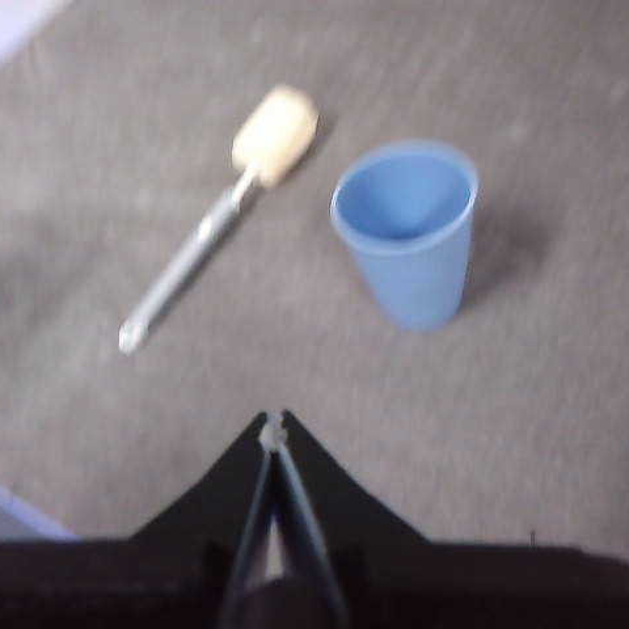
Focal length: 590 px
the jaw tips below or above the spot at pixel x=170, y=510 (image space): above
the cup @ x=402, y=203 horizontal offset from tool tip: right by 8.3cm
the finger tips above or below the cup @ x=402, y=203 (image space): below
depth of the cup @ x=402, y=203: 38.0cm
